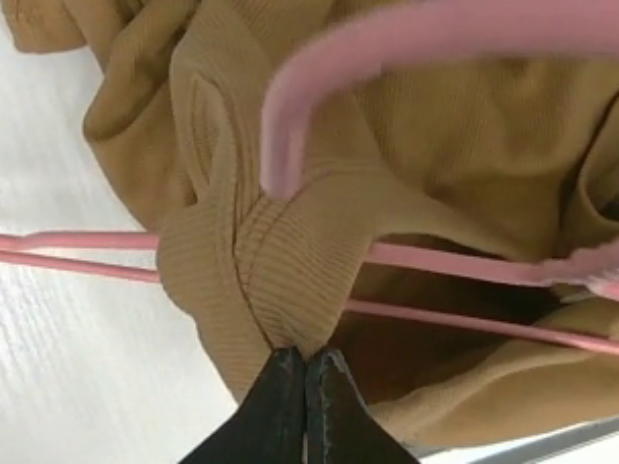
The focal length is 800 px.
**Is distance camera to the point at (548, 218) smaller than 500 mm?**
yes

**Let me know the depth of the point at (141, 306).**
approximately 305 mm

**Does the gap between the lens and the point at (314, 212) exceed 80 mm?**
yes

